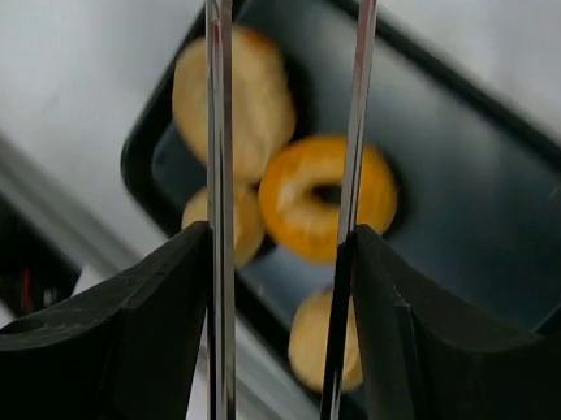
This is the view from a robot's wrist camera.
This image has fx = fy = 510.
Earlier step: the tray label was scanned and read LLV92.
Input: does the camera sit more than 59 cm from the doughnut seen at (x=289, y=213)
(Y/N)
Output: N
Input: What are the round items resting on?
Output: A dark tray
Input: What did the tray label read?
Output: The tray label read LLV92.
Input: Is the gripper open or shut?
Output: Open
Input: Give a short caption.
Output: Gripper above a ring and round items
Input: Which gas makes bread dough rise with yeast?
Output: Carbon dioxide
